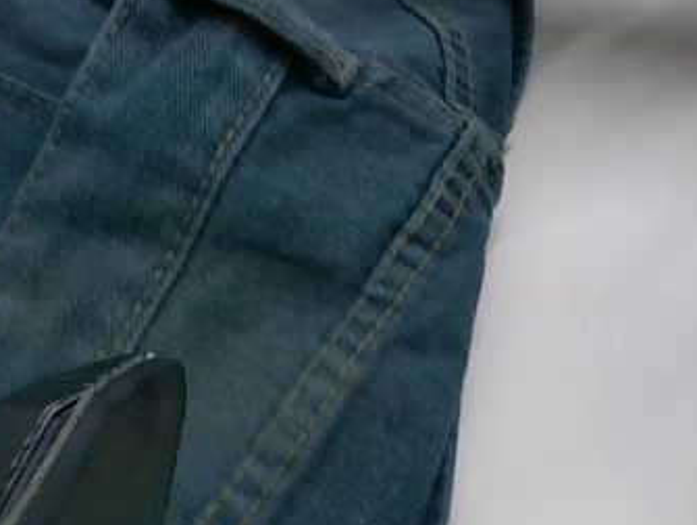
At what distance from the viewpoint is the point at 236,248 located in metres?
0.200

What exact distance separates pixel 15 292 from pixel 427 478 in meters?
0.101

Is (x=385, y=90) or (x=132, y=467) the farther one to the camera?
(x=385, y=90)

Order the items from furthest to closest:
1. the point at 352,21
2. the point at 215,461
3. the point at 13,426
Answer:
the point at 352,21 > the point at 215,461 > the point at 13,426

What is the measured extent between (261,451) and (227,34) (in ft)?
0.342

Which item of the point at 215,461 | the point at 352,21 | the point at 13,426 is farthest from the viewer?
the point at 352,21

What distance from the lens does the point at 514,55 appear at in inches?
10.88

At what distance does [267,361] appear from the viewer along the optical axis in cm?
19.3

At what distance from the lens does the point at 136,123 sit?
202 mm

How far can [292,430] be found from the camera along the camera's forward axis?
185 mm

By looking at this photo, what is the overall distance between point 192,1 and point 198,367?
0.093 meters

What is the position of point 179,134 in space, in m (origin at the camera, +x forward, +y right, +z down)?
(0.201, -0.040, -0.030)

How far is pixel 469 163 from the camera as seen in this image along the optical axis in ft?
0.740

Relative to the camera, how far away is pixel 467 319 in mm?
210

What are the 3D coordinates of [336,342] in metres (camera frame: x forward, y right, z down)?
(0.198, -0.003, 0.020)

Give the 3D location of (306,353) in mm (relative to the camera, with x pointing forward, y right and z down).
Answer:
(196, -10, 22)

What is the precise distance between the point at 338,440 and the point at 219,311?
0.136 feet

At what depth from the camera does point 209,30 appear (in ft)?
0.702

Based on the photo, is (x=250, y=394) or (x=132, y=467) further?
(x=250, y=394)

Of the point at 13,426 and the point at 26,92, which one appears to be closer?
the point at 13,426

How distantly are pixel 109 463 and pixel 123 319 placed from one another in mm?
121

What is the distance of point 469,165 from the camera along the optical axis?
22.5 cm
